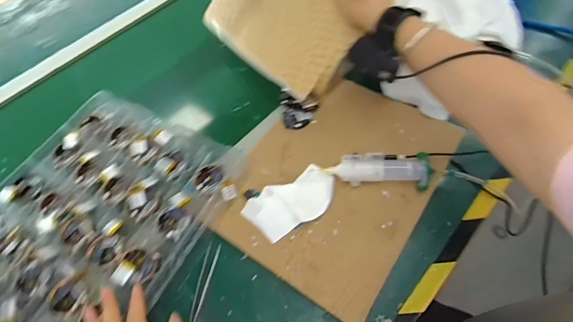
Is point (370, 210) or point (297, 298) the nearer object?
point (297, 298)

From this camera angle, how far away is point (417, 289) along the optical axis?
0.411m

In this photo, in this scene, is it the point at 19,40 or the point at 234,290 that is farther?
the point at 19,40

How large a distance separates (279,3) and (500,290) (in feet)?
2.756

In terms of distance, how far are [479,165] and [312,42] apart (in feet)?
0.979

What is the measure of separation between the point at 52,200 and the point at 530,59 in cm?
76.1

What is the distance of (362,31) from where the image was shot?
1.546ft

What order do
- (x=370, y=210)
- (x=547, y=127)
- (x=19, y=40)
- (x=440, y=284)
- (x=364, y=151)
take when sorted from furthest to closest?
(x=19, y=40) → (x=364, y=151) → (x=370, y=210) → (x=440, y=284) → (x=547, y=127)

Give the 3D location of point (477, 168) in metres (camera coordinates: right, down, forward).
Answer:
(0.271, 0.010, 0.484)

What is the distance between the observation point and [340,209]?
456mm

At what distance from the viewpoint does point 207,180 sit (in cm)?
46.9

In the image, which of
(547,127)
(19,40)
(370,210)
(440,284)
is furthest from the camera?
(19,40)

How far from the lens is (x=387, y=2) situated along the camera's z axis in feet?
1.484

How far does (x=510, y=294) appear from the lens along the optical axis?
0.836 m

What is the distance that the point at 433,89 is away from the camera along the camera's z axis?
40.6cm

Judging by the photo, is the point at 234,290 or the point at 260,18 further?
the point at 260,18

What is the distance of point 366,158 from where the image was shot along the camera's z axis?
46.4 centimetres

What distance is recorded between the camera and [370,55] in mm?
444

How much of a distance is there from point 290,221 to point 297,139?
13.8 cm

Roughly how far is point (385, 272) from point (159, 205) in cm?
30.4

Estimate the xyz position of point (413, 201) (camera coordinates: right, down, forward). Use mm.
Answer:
(171, 55, 461)

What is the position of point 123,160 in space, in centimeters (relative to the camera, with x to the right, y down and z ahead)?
(-24.1, -0.1, 50.5)

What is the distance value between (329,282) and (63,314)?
0.307 metres
